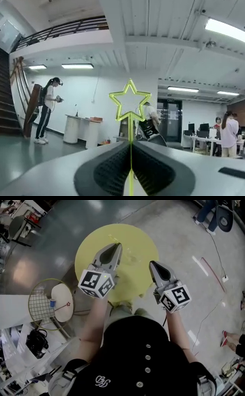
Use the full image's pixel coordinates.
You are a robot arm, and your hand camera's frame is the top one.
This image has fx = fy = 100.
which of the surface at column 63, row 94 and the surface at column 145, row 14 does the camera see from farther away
surface at column 63, row 94
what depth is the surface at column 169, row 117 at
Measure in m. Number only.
4.35
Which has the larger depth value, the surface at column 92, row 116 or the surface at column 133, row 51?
surface at column 92, row 116
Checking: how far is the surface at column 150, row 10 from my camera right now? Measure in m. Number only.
1.25
